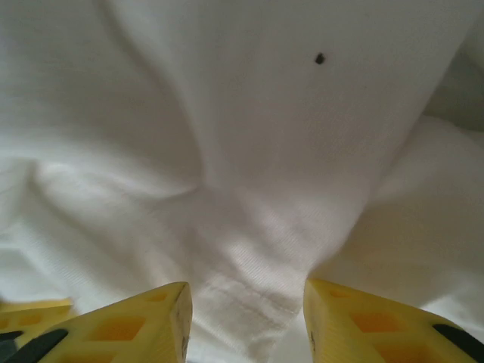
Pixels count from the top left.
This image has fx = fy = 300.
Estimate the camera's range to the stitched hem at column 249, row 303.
9.9 cm
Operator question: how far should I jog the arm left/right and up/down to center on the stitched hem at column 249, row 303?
Right 0.1 cm, down 0.8 cm
